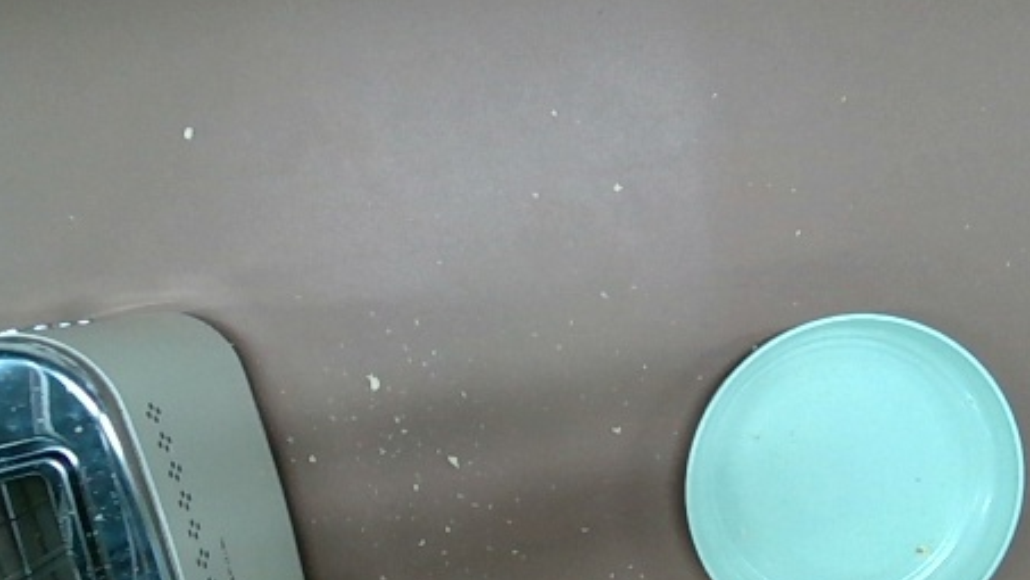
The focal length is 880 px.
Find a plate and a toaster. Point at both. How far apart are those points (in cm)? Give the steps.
Plate: at (853, 478), depth ≈ 52.6 cm
Toaster: at (96, 462), depth ≈ 33.4 cm
Difference across the image ≈ 36.1 cm
Depth difference = 52.6 - 33.4 = 19.2 cm
Straight-line distance = √(difference across the image² + depth difference²) = √(36.1² + 19.2²) = 40.9 cm
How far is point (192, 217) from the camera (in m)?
0.507
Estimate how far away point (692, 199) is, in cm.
51.5
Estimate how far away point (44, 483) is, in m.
0.364
